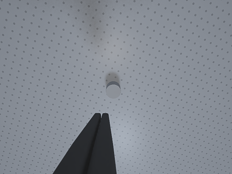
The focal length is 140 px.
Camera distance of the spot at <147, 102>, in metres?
Close to 0.19 metres.

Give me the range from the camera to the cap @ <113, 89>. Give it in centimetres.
About 17 centimetres.

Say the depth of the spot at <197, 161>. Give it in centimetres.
22 centimetres.

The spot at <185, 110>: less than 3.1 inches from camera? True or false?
False

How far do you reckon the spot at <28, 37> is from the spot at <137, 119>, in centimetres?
17 centimetres

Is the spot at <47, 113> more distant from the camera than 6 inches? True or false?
True

